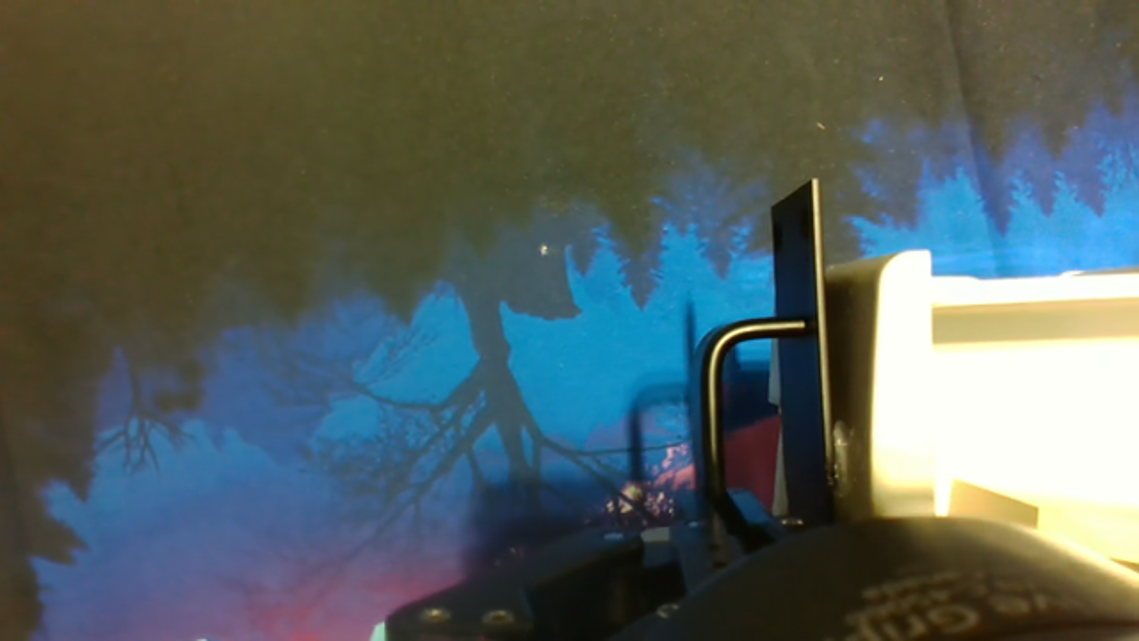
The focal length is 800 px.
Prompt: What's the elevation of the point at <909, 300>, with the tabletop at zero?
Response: 0.202 m

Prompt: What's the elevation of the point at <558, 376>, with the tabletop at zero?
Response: 0.000 m

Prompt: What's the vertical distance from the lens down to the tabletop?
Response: 0.363 m

